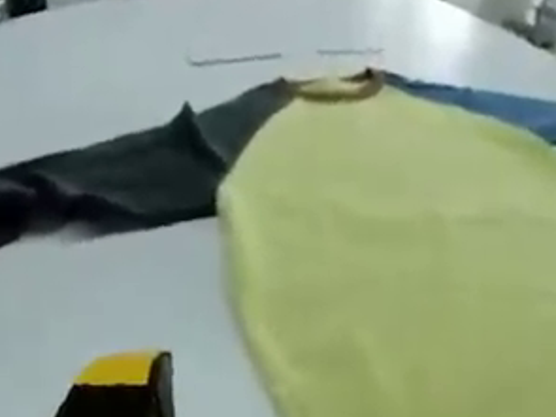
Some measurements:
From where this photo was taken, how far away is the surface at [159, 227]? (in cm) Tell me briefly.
That's 28.4 centimetres.
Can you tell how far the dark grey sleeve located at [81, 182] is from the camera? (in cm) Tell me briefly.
Its depth is about 30.4 centimetres.
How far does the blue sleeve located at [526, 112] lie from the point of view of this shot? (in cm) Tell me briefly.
That's 42.6 centimetres.
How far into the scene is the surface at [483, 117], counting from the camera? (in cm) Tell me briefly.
Roughly 39.7 centimetres from the viewpoint.
